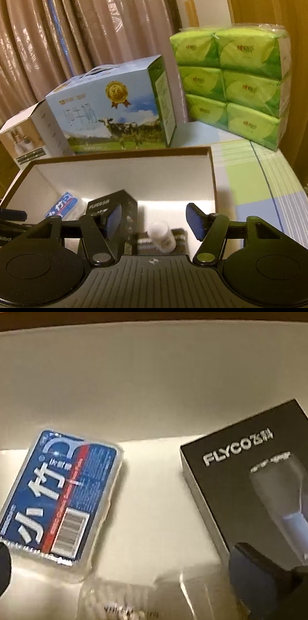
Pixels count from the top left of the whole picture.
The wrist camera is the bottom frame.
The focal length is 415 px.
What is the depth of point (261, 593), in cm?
10.4
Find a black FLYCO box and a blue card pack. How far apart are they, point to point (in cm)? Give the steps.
Black FLYCO box: at (271, 490), depth ≈ 19.9 cm
Blue card pack: at (59, 498), depth ≈ 21.1 cm
Offset across the image ≈ 10.8 cm
Depth offset = 21.1 − 19.9 = 1.2 cm
Straight-line distance = √(offset across the image² + depth offset²) = √(10.8² + 1.2²) = 10.9 cm
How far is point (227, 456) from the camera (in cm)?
21.2
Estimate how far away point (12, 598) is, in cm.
20.7
